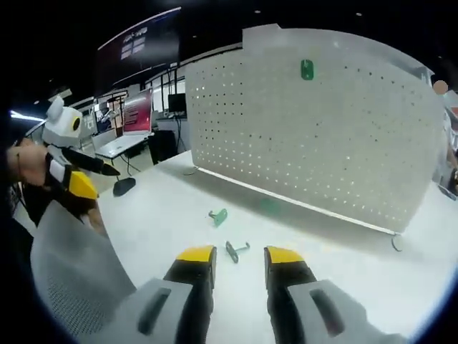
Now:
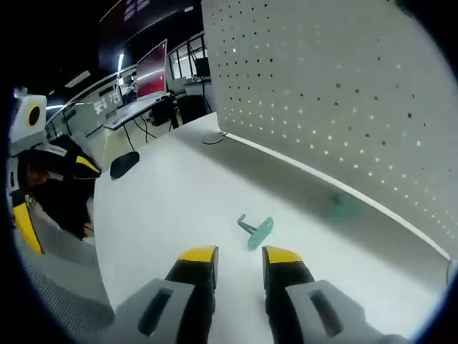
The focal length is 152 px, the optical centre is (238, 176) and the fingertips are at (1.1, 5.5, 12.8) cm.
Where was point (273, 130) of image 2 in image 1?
[238, 165]
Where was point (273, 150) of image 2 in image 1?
[237, 180]
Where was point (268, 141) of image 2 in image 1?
[230, 172]
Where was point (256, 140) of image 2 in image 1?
[223, 173]
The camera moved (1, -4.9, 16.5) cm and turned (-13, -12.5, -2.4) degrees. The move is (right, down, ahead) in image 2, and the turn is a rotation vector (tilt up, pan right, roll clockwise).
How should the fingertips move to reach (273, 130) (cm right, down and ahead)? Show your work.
In image 1: (238, 165)
Lens distortion: small
Without the rotation = (238, 165) rotated by (13, 12.5, 2.4) degrees = (274, 129)
Shift in x = 274 - 273 = 1 px, too small to triangulate
Estimated depth ~ 25.5 cm
Right of the camera ~ 6.3 cm
Down from the camera ~ -8.2 cm
Offset = (right, down, depth) - fingertips = (6.3, -8.2, 25.5) - (1.1, 5.5, 12.8) = (5.2, -13.7, 12.7) cm
Would closing now pinch that exact spot? no
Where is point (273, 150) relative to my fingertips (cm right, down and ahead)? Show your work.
In image 1: (237, 180)
Lens distortion: small
Without the rotation = (237, 180) rotated by (13, 12.5, 2.4) degrees = (272, 145)
Shift in y = 145 - 150 = -5 px, too small to triangulate
Estimated depth ~ 28.3 cm
Right of the camera ~ 6.8 cm
Down from the camera ~ -4.9 cm
Offset = (right, down, depth) - fingertips = (6.8, -4.9, 28.3) - (1.1, 5.5, 12.8) = (5.7, -10.4, 15.5) cm
Would closing now pinch that exact spot? no
